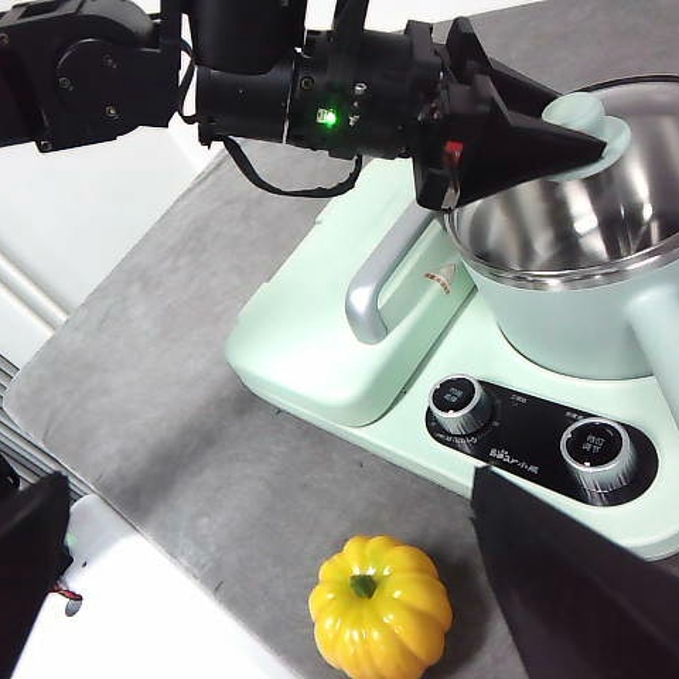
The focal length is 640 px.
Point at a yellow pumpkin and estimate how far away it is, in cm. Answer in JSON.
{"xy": [379, 607], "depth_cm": 35.3}
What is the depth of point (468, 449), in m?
0.382
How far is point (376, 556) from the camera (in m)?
0.377
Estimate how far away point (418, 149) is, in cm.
32.6
